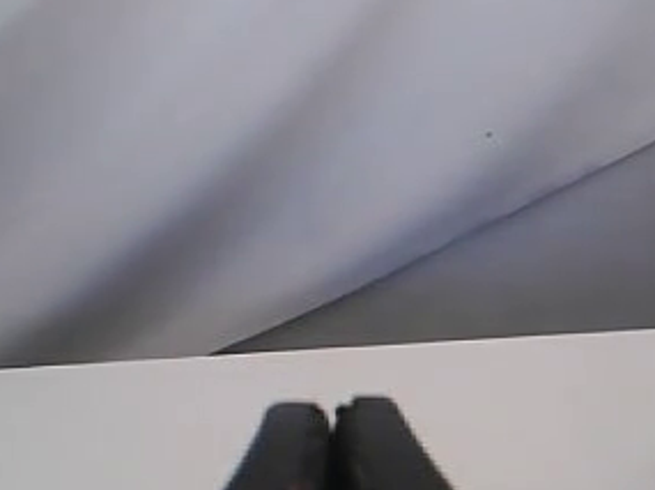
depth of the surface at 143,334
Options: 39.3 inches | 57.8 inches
39.3 inches
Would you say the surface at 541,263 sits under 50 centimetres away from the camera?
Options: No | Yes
No
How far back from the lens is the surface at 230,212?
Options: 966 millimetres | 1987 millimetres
966 millimetres
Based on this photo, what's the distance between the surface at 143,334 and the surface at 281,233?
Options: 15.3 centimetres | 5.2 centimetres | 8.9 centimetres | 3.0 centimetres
15.3 centimetres
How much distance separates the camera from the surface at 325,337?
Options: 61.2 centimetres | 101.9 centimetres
101.9 centimetres
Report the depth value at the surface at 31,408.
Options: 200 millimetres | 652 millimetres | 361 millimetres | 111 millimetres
652 millimetres
